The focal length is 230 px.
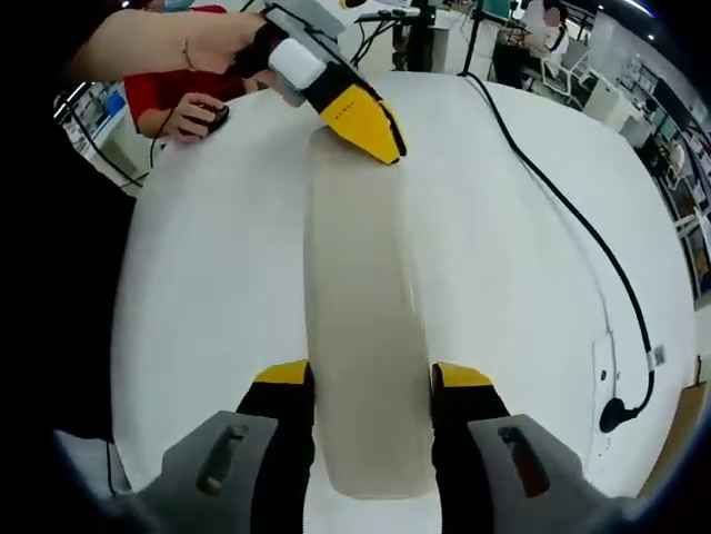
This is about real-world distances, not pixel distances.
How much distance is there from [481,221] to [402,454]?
17.7 cm

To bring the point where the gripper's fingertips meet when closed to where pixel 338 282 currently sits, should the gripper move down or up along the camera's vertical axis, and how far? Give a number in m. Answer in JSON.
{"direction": "up", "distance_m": 0.045}

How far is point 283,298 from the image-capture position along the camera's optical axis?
0.160 meters

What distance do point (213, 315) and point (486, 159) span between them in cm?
29.7

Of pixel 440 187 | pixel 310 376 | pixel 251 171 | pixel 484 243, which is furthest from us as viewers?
pixel 251 171

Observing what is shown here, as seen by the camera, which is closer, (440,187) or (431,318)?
(431,318)

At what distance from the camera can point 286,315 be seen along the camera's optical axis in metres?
0.155

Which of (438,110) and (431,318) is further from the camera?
(438,110)

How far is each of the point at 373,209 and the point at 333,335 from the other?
6.7 centimetres

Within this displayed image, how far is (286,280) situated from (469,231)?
0.147 metres

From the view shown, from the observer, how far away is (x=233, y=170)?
0.220 meters

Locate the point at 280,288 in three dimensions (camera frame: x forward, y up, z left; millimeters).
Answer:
(163, -21, 64)

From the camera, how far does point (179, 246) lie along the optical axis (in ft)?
0.605

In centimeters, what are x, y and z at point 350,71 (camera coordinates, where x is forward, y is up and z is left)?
(10.9, 11.4, 1.1)

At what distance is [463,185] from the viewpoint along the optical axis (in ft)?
0.645

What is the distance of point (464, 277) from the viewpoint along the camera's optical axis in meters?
0.162

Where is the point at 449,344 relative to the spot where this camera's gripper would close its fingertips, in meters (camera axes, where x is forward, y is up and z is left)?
(0.016, -0.001, -0.043)

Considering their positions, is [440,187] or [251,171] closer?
[440,187]

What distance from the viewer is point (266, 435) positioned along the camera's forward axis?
0.163 ft

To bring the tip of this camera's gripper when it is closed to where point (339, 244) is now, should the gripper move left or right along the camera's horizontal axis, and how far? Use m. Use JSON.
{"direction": "left", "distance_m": 0.026}

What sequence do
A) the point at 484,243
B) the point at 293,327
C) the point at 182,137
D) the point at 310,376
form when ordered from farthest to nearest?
the point at 182,137
the point at 484,243
the point at 293,327
the point at 310,376

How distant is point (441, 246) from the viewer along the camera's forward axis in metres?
0.173

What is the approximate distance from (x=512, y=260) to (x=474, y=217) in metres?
0.049

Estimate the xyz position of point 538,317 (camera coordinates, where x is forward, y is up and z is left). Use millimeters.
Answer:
(145, -45, -133)

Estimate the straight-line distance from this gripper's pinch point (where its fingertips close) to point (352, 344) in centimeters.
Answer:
3.6

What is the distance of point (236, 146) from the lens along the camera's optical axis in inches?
9.47

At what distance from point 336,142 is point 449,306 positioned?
0.442ft
